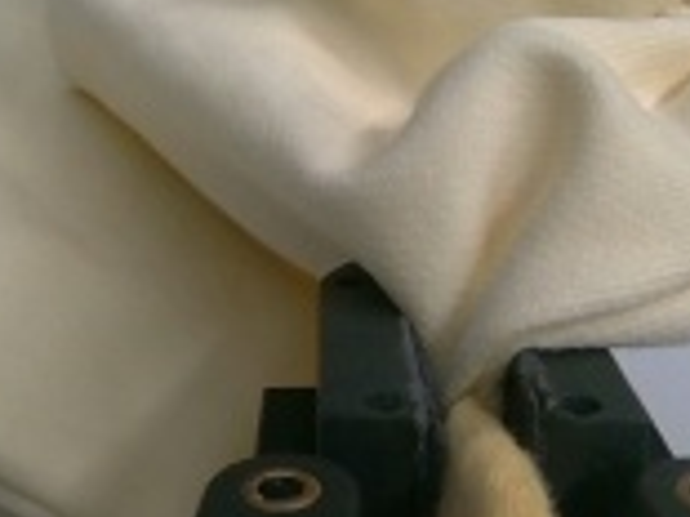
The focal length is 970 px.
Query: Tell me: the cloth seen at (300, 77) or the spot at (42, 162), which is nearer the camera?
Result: cloth seen at (300, 77)
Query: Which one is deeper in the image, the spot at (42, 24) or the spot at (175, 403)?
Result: spot at (42, 24)
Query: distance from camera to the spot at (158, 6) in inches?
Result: 5.3
